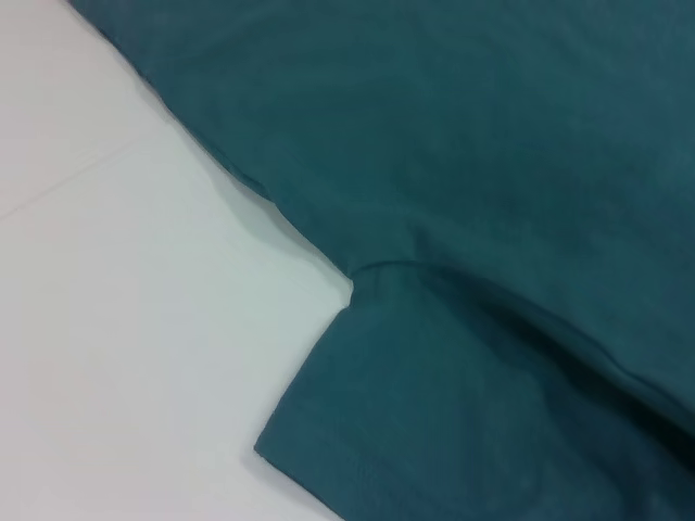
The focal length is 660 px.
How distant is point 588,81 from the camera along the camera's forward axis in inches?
11.79

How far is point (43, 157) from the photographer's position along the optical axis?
345mm

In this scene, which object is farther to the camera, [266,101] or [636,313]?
[266,101]

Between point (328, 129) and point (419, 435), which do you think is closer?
point (419, 435)

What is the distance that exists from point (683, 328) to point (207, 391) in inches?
6.68

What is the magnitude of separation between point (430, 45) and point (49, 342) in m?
0.226

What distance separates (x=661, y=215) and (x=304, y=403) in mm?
151

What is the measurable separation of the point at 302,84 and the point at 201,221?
9.1 centimetres

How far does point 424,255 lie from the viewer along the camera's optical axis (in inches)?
10.26

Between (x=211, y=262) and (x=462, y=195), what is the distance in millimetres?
110

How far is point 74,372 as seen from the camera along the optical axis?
0.876 ft

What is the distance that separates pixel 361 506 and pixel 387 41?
23.1cm

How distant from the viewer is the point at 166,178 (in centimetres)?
32.1

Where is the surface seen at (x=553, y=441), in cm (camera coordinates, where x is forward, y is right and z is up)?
(21.8, 6.9, -5.8)

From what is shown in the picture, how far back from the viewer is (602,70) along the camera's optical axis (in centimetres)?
30.3

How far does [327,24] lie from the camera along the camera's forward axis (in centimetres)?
35.8

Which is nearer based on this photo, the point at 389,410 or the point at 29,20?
the point at 389,410

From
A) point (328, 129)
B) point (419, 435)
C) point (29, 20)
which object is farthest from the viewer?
point (29, 20)

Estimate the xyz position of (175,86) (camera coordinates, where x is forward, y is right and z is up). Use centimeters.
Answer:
(35.3, -8.7, 9.4)

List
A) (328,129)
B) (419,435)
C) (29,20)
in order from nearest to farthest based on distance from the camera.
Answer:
(419,435) < (328,129) < (29,20)

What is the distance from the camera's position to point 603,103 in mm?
290

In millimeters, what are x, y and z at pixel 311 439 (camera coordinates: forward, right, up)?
(232, -10, -61)

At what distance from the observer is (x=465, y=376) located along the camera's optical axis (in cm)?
23.5
